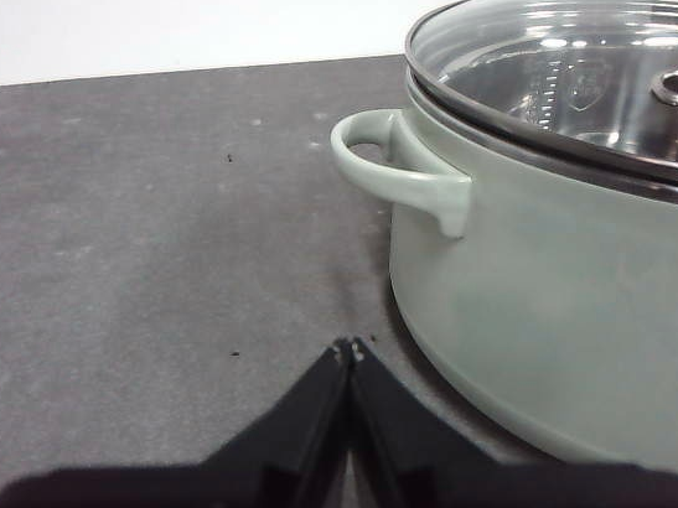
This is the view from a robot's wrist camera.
<question>Which is closer to the camera if you compare the point at [265, 179] and the point at [207, 113]?</question>
<answer>The point at [265, 179] sits closer.</answer>
<question>Which is closer to the camera if you compare the point at [263, 91] and the point at [606, 192]?</question>
<answer>The point at [606, 192] sits closer.</answer>
<question>Which is closer to the camera if you compare the point at [414, 79] and the point at [70, 384]?</question>
<answer>The point at [414, 79] sits closer.</answer>
<question>I want to know how far the point at [113, 232] is from the camera. Use mm.</question>
<answer>406 mm.</answer>
<question>how far away is the point at [113, 232] from the point at [207, 113]
Use mm.</question>
<answer>roughly 230 mm</answer>
<question>In three-dimensional space, how far apart are the point at [414, 79] and the point at [263, 91]? Use mm.</question>
<answer>They're about 449 mm apart.</answer>
